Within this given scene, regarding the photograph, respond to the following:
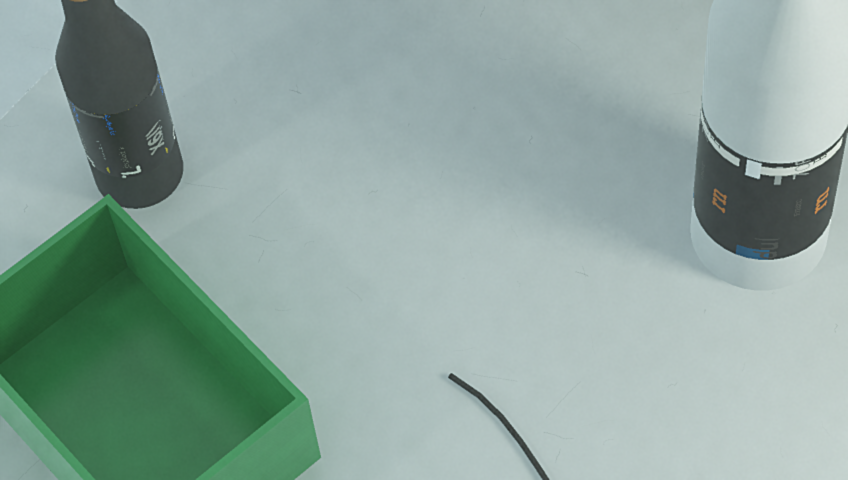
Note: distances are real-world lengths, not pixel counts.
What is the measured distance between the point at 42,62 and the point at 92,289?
1.015 meters

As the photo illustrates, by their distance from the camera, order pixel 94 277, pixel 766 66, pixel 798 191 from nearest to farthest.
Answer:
1. pixel 766 66
2. pixel 798 191
3. pixel 94 277

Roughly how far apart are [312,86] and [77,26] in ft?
0.775

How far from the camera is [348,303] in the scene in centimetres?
151.7

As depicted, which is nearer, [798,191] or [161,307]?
[798,191]

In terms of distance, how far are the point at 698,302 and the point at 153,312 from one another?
0.349m

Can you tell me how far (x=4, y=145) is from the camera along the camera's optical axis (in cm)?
159.2

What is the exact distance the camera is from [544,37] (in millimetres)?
1611

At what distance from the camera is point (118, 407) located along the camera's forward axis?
1.486 meters

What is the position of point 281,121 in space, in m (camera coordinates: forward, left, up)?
(1.589, 0.096, 0.080)

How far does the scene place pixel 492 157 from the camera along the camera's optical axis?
1.566 meters

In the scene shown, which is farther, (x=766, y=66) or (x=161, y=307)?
(x=161, y=307)

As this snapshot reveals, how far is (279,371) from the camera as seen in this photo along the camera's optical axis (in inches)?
55.20

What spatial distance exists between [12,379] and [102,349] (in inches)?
2.35

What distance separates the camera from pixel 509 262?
5.006 ft

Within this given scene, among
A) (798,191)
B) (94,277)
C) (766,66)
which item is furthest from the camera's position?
(94,277)

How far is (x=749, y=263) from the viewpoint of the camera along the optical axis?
1.478 meters

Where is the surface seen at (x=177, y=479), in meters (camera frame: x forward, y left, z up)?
(1.459, 0.152, -0.148)

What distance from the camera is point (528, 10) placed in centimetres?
162.3

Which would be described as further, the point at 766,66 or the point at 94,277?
the point at 94,277

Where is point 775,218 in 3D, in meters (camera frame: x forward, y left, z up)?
(1.426, -0.212, 0.013)

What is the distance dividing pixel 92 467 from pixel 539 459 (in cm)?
27.7

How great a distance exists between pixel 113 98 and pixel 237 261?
0.152 m
